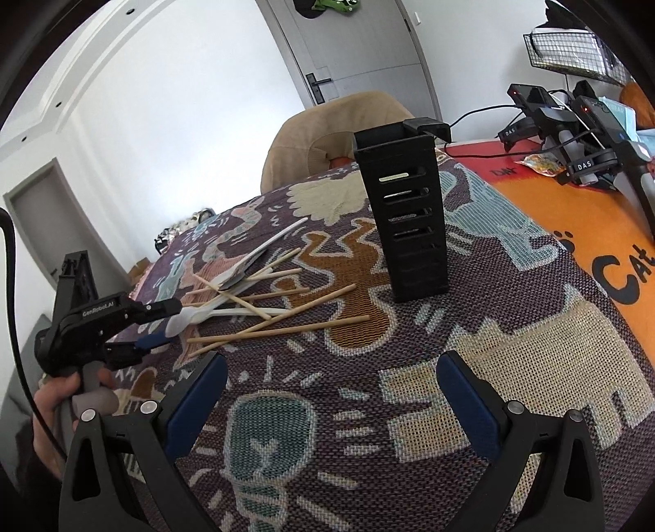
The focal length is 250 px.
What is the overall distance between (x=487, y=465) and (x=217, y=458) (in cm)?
17.7

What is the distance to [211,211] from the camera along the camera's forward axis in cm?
184.5

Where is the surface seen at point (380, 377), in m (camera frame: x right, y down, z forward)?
(0.031, 0.062, 0.153)

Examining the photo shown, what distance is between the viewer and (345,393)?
15.4 centimetres

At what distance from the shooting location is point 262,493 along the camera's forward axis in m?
0.11

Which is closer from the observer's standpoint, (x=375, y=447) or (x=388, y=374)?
(x=375, y=447)

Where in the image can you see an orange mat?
(573, 229)

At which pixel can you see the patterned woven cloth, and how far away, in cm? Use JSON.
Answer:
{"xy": [409, 368], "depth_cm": 15.0}

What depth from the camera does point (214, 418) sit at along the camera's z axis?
0.546 feet

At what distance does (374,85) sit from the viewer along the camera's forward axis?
49.18 inches

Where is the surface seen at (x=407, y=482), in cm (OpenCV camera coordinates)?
(4.0, 10.6, 9.8)

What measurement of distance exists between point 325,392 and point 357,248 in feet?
0.53

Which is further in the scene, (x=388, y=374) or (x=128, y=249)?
(x=128, y=249)

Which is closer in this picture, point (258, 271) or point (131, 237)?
point (258, 271)

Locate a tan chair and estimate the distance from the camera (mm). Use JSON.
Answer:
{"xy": [328, 135], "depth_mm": 661}

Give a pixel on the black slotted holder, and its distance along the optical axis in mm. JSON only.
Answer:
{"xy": [403, 213], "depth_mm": 146}

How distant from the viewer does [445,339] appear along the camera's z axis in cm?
15.4

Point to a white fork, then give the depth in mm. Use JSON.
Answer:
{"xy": [242, 266], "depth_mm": 327}

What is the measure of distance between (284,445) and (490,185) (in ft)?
1.17

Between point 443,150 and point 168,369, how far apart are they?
1.938 ft

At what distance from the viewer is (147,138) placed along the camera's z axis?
54.14 inches

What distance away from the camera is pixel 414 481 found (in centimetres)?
9.7
